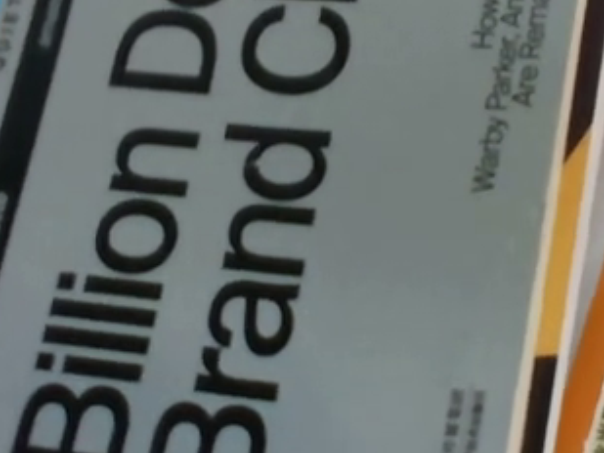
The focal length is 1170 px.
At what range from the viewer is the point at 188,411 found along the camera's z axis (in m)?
0.219

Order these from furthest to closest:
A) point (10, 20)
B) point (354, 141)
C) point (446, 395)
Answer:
point (10, 20)
point (354, 141)
point (446, 395)

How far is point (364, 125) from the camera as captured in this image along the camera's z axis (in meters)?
0.231

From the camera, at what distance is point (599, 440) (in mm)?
259

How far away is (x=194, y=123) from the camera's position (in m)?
0.241

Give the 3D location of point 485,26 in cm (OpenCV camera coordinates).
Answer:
(3.6, -3.9, 23.2)

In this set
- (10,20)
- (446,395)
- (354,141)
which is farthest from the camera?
(10,20)

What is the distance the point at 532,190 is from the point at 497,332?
0.093 feet

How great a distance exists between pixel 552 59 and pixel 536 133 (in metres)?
0.015

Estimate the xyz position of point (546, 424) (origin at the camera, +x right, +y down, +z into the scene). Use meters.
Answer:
(0.048, 0.039, 0.225)

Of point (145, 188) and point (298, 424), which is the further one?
point (145, 188)

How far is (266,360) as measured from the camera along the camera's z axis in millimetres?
219

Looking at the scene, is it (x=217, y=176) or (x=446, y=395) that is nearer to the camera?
(x=446, y=395)

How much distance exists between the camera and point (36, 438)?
225 millimetres

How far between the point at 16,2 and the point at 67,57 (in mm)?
19

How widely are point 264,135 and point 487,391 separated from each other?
0.069m

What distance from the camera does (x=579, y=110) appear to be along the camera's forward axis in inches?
9.61

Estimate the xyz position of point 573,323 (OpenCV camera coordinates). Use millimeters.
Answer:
(60, 21, 257)

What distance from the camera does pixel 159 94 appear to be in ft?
0.806

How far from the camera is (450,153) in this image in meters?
0.225

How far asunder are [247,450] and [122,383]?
2.9cm

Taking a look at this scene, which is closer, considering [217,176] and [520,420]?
[520,420]

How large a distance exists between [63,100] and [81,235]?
0.101ft
